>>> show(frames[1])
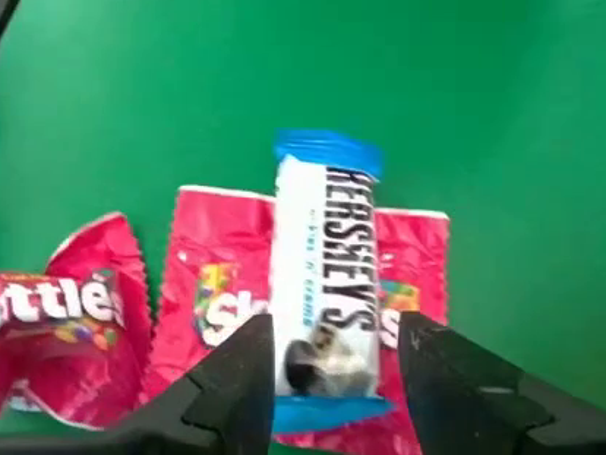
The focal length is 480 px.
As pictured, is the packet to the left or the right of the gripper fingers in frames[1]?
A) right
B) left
B) left
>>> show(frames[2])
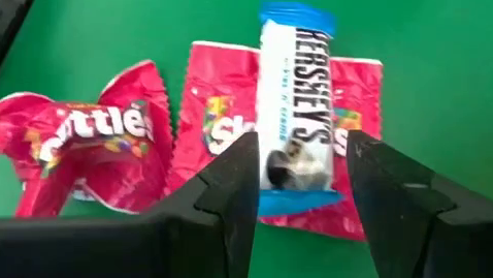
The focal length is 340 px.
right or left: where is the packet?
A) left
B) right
A) left
